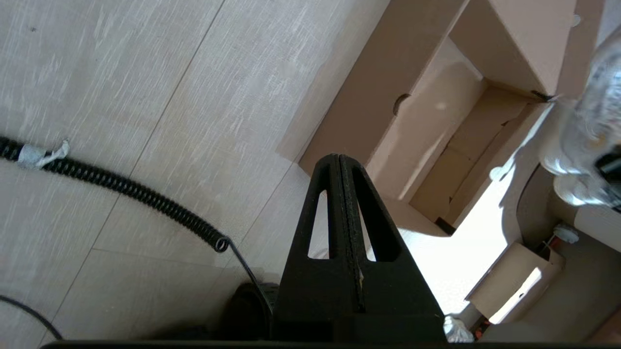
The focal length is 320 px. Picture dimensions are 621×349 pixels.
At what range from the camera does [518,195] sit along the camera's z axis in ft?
2.843

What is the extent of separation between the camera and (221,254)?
1.509 feet

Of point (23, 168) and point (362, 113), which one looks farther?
point (362, 113)

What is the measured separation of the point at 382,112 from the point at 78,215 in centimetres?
34.6

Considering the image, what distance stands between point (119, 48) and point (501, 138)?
547mm

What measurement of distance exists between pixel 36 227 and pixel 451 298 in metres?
1.100

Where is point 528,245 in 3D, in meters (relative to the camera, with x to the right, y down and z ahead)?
(0.782, 0.242, 1.096)

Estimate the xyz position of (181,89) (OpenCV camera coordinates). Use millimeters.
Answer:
(-126, -87, 315)

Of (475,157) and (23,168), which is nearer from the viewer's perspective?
(23,168)

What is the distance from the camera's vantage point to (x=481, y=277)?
1059mm

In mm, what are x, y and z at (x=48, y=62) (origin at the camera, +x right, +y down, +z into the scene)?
(-207, -92, 252)

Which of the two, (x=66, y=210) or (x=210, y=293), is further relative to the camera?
(x=210, y=293)

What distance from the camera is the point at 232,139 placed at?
1.225 ft

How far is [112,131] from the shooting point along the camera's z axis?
0.990ft

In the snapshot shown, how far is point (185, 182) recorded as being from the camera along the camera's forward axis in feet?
1.218

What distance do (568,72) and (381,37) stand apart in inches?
13.00

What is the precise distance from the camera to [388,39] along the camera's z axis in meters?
0.379

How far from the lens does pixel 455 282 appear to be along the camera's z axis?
0.975 meters

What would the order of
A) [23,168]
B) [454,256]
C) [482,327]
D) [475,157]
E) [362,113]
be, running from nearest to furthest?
[23,168]
[362,113]
[475,157]
[454,256]
[482,327]

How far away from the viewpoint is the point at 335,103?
421 mm

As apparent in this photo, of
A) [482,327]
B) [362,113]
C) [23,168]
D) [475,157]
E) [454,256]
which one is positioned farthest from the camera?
[482,327]

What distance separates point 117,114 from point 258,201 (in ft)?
0.685

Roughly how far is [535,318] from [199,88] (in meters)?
1.359
